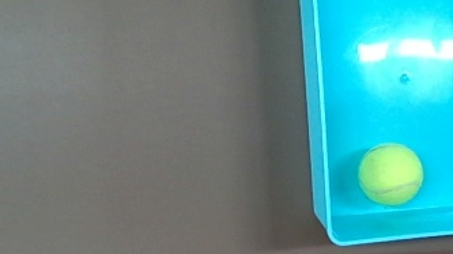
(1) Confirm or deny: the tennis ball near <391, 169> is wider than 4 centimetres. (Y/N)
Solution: Y.
